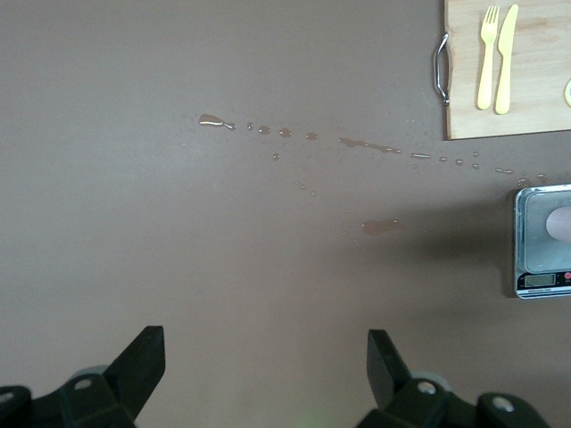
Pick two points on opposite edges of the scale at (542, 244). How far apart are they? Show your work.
Real size ~ 20.5 cm
Edge pixels: (542, 186), (542, 297)
Size in pixels = 297 - 186 = 111 px
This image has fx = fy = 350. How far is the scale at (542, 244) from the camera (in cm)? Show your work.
Depth = focal length * real size / size in pixels = 350 * 20.5 / 111 = 64.6 cm
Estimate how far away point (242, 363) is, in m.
0.67
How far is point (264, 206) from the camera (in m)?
0.62
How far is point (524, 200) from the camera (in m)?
0.59
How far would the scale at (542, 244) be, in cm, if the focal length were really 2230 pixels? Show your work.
Depth = focal length * real size / size in pixels = 2230 * 20.5 / 111 = 411.8 cm
